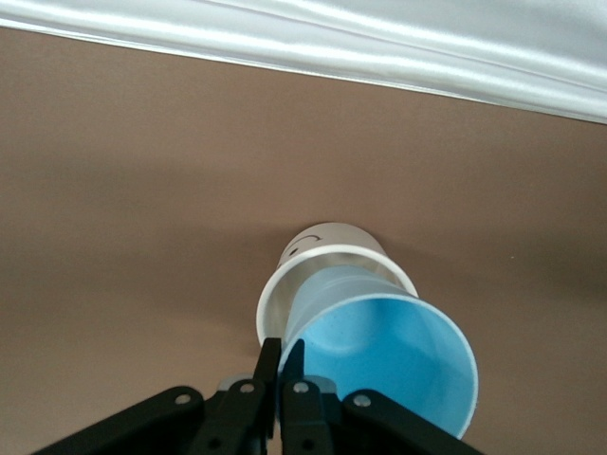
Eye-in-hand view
> What's the camera's distance to the spot at <564, 398> in cm? A rough figure will do. Answer in a sentence.
That's 31 cm.
> The spot at <91, 318> — depth in cm? A rough figure will do. Answer in a sentence.
It's about 31 cm away.
> How far away does the spot at <409, 406> sit from the point where this was shot in cm? A rough figure will do. Tell me briefly.
Depth: 16 cm.
> Is distance camera to the spot at <102, 217> smaller than 17 cm? (yes/no)
no
> Is the spot at <360, 281> further away from the camera than the spot at <108, 82>? (yes/no)
no
> distance camera the spot at <535, 109>
Answer in cm. A rough figure will do. Answer in a sentence.
It's roughly 26 cm from the lens.
> How far is the spot at <564, 398> from the spot at <102, 217> in cm? A rough figure will do. Tell me briefly.
Estimated: 41 cm.
> How far off is the spot at <360, 281> from the spot at <108, 82> in cm? A rough figure will do. Tell me briefly.
Best guess: 24 cm.
